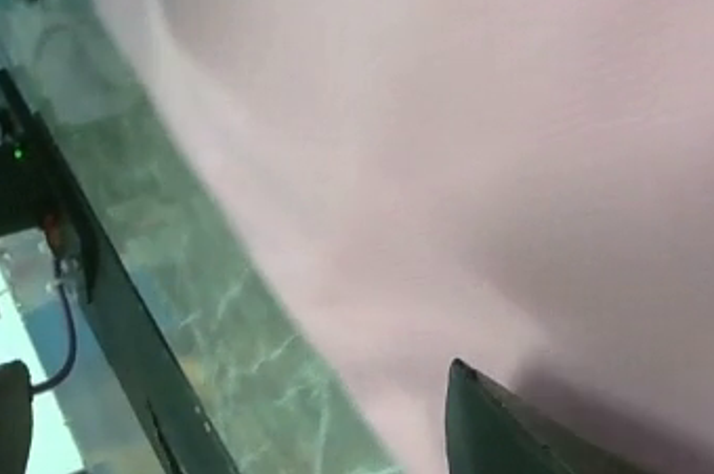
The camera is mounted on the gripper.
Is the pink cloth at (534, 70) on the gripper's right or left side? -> right
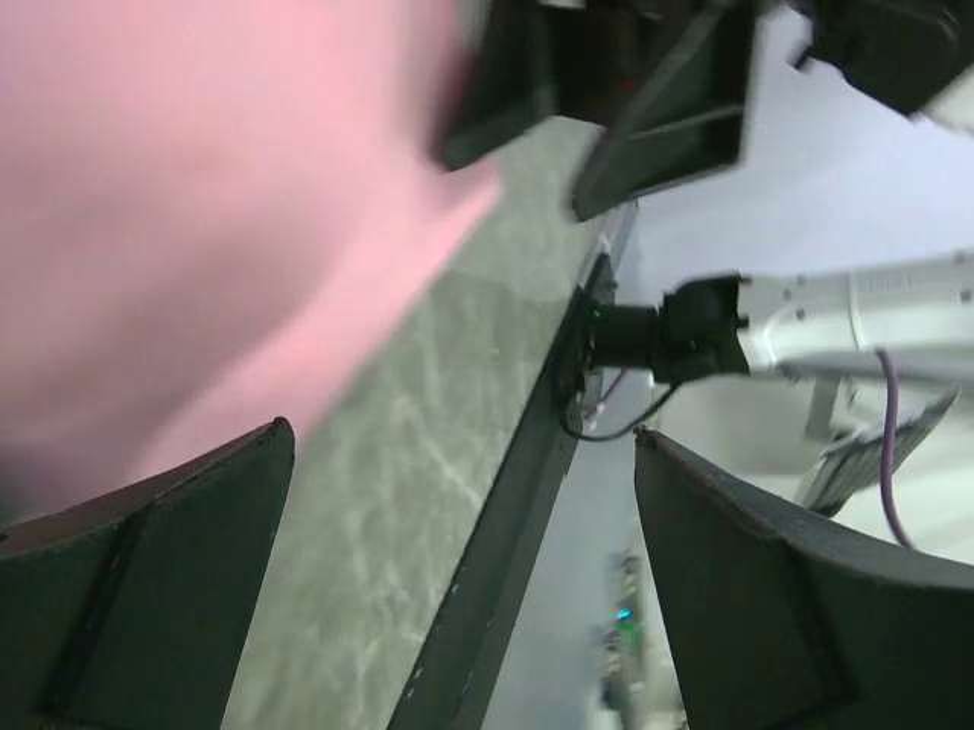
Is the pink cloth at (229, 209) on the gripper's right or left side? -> left
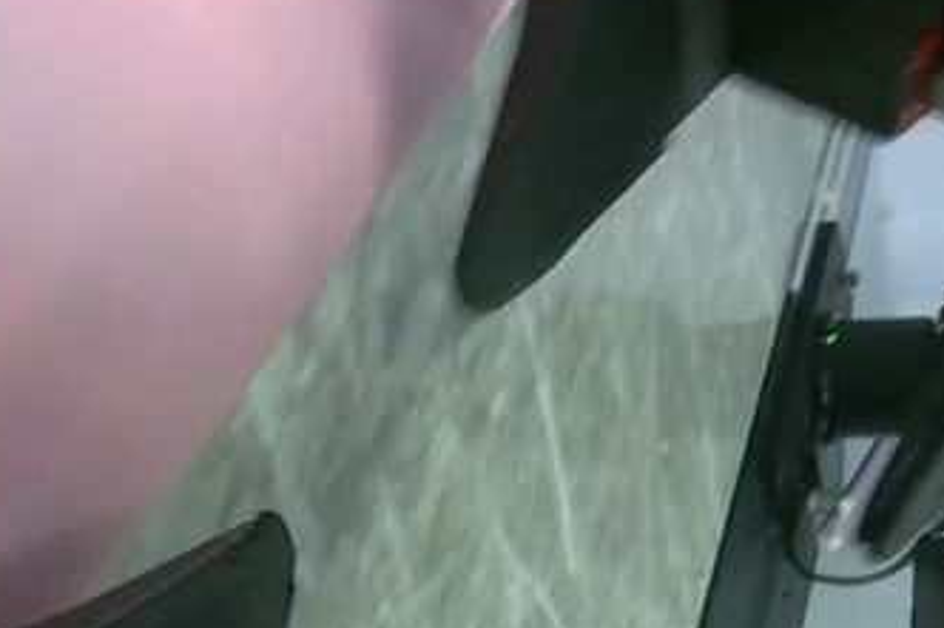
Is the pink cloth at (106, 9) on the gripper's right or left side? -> left
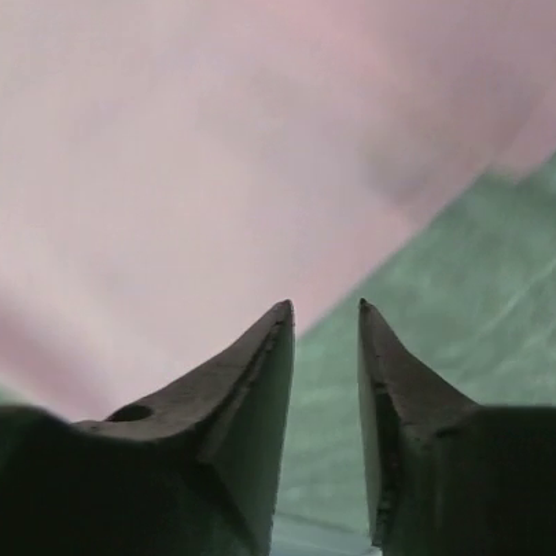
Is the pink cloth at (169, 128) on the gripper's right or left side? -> left
